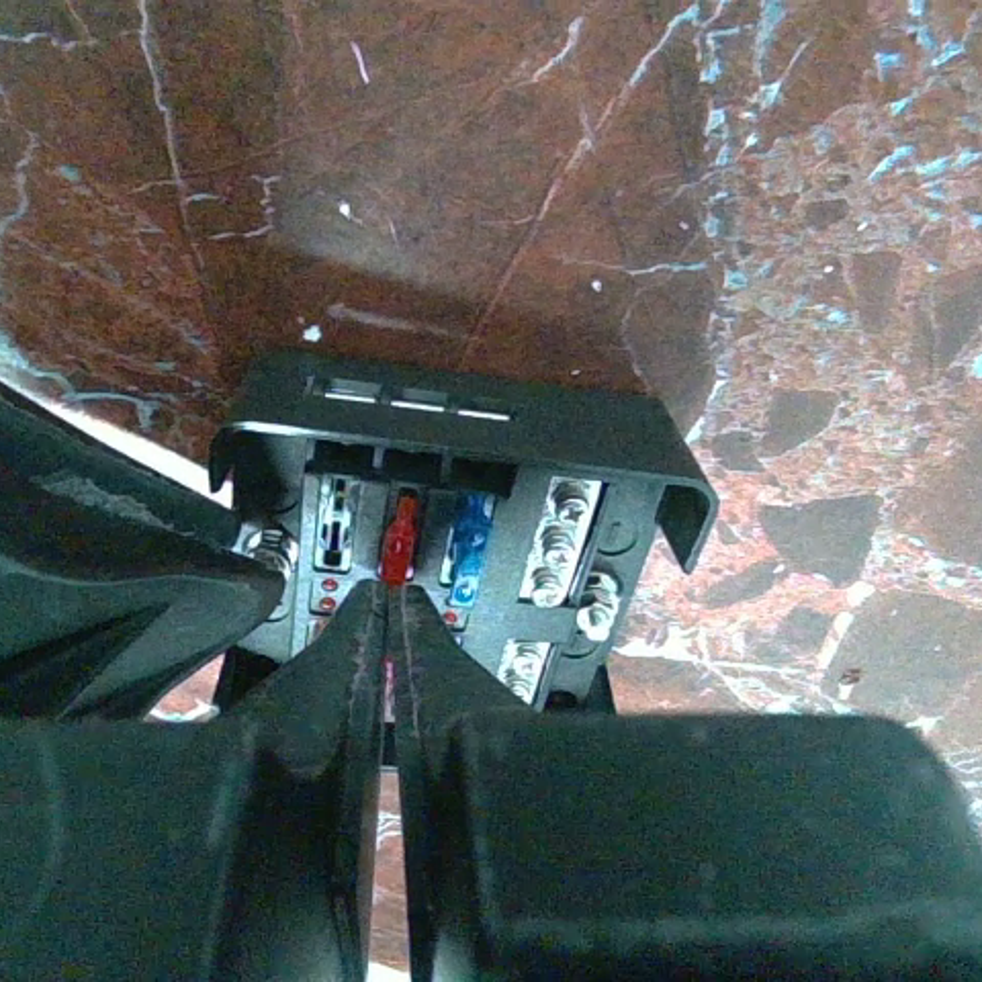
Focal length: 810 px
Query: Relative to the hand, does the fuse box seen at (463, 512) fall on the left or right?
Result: right
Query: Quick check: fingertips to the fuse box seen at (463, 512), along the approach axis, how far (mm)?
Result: about 12 mm
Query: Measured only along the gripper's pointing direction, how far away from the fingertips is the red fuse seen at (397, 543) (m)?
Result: about 0.007 m
